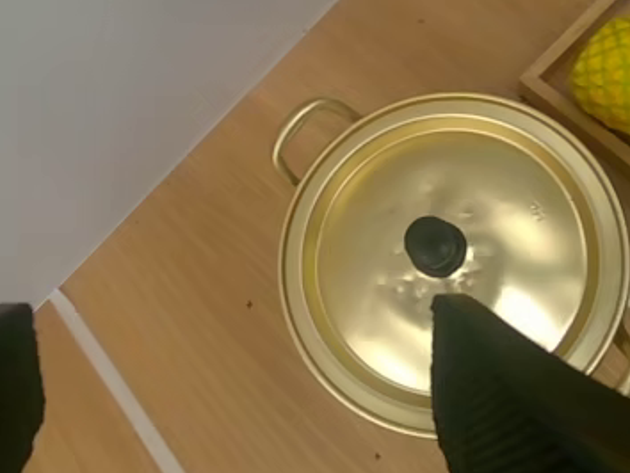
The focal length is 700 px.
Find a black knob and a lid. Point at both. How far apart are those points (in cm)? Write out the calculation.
Black knob: pixel (435, 242), depth ≈ 31.7 cm
Lid: pixel (451, 192), depth ≈ 34.9 cm
Gap across the image ≈ 2.6 cm
Depth gap = 34.9 − 31.7 = 3.2 cm
Straight-line distance = √(gap across the image² + depth gap²) = √(2.6² + 3.2²) = 4.1 cm
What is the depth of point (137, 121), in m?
0.445
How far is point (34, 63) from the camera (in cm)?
36.3
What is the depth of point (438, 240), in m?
0.318
